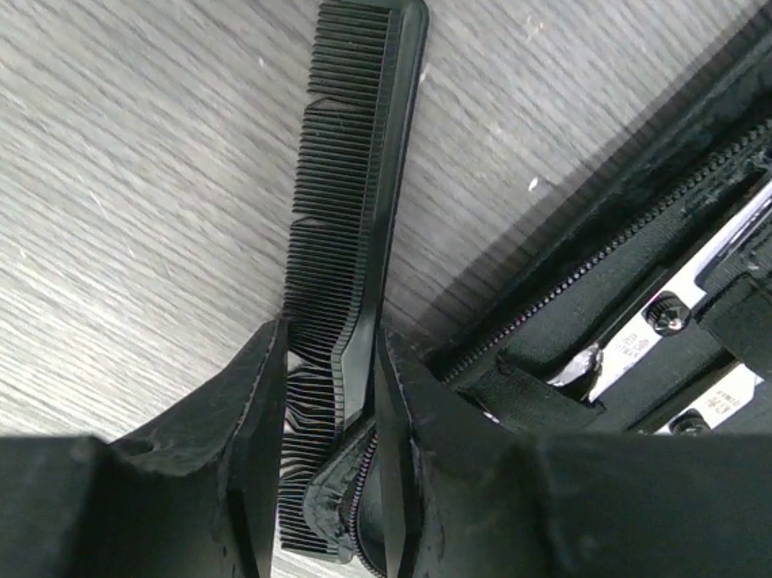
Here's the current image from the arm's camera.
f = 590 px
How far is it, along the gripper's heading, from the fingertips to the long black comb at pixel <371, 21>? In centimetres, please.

2.8 cm

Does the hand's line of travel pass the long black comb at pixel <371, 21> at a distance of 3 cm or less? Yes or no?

No

